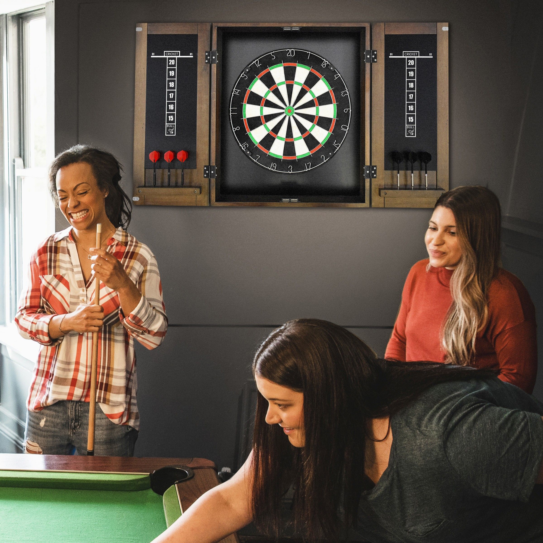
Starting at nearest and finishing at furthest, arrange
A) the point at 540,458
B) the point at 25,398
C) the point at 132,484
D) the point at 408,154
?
the point at 540,458, the point at 132,484, the point at 408,154, the point at 25,398

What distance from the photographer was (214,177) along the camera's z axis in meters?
2.86

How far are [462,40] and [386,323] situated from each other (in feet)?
4.74

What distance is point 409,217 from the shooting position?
9.53 feet

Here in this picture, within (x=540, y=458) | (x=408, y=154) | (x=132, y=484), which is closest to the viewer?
(x=540, y=458)

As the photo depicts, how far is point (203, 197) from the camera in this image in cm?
287

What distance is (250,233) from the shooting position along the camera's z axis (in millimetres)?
2936

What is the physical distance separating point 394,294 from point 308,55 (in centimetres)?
126

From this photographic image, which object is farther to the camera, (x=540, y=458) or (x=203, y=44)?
(x=203, y=44)

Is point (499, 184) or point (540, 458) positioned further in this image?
point (499, 184)

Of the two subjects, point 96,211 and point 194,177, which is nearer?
point 96,211

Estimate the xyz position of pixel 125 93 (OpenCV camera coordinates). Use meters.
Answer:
(-0.73, -0.89, 2.88)

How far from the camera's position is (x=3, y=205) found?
11.5 ft

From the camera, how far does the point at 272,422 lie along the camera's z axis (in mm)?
1271

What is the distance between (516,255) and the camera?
2.75 meters

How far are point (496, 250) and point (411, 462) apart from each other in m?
0.98

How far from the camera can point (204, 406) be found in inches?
118

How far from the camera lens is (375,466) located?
1337 mm

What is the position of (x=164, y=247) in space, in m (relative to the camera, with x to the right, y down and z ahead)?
(-0.54, -0.12, 2.94)

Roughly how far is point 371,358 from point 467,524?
1.42 ft

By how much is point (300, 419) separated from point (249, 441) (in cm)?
177

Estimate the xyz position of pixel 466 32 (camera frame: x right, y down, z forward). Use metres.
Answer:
(0.95, -1.17, 2.83)

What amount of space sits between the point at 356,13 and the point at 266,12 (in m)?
0.44
